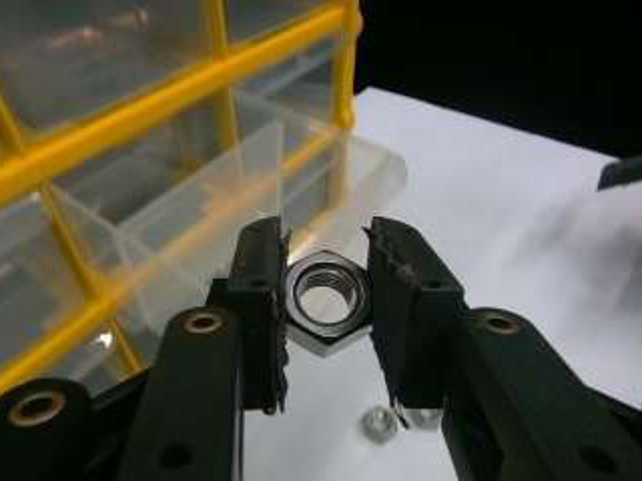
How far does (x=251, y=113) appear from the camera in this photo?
0.255m

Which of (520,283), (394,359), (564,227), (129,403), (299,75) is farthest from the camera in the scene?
(564,227)

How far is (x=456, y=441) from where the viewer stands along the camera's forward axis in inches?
2.91

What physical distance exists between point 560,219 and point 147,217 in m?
0.434

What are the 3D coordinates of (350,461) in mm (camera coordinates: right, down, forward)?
(19, 148, 292)

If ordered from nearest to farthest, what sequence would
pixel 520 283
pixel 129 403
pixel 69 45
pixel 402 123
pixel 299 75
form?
pixel 129 403, pixel 69 45, pixel 299 75, pixel 520 283, pixel 402 123

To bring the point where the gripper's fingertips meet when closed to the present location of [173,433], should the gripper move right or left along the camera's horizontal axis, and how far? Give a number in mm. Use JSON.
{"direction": "left", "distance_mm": 18}

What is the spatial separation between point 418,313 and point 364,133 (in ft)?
1.759

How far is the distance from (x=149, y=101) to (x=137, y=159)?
0.041 meters

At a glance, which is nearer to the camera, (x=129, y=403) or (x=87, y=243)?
(x=129, y=403)

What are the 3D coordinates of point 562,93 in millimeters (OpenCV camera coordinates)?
(366, -225, 691)

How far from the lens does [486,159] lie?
549 mm

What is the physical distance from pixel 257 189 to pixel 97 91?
0.097 meters

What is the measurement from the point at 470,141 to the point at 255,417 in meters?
0.442

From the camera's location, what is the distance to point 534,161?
1.797 feet

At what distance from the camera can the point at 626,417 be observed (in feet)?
0.220

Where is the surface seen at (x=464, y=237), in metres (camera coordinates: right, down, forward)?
(0.143, -0.003, 0.451)

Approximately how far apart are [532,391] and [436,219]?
0.423 m

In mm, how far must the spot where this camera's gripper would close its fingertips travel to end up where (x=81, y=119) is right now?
147

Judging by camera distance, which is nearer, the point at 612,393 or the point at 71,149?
the point at 71,149

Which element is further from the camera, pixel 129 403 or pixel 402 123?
pixel 402 123

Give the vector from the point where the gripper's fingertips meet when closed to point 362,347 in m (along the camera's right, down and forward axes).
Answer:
(0.032, 0.080, 0.242)

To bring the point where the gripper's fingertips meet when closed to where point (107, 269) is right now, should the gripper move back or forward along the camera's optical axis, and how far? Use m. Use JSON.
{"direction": "forward", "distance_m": 0.089}

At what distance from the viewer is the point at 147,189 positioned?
25.8 centimetres

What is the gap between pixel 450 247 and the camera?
441mm

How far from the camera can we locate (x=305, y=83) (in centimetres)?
32.2

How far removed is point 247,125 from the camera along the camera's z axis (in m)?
0.263
